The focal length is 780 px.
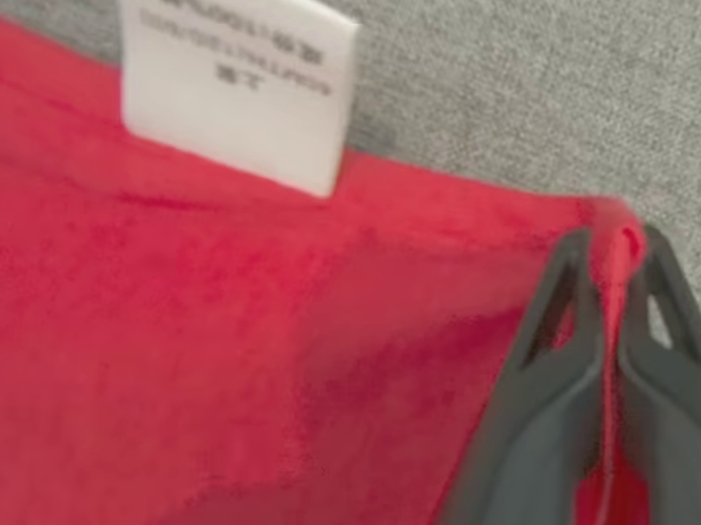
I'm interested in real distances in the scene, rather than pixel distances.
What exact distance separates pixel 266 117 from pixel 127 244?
0.029 metres

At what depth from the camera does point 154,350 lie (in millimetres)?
124

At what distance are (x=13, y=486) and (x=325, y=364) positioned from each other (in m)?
0.043

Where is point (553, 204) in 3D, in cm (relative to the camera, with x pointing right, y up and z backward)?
(3.1, 0.9, -12.1)

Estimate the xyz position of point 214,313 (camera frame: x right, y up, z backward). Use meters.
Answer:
(-0.019, -0.007, -0.124)

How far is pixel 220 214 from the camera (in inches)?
4.84

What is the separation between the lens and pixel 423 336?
122mm

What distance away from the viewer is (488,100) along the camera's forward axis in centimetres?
12.5

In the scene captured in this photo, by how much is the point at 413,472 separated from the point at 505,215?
4.1cm

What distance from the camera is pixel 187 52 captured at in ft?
0.333

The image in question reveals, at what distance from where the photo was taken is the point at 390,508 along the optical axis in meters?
0.122

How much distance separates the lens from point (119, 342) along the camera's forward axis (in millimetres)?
124

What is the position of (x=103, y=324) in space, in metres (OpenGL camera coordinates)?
(-0.033, -0.008, -0.124)

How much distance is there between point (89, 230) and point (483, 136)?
0.058 metres

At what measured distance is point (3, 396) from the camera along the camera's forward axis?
12.4cm

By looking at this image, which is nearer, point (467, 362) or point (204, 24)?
point (204, 24)

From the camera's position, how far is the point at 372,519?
0.403 feet

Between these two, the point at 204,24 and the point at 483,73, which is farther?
the point at 483,73

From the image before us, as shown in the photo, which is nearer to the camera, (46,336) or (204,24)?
(204,24)

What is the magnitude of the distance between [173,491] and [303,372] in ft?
0.077

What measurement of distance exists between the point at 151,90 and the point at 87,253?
0.087 feet
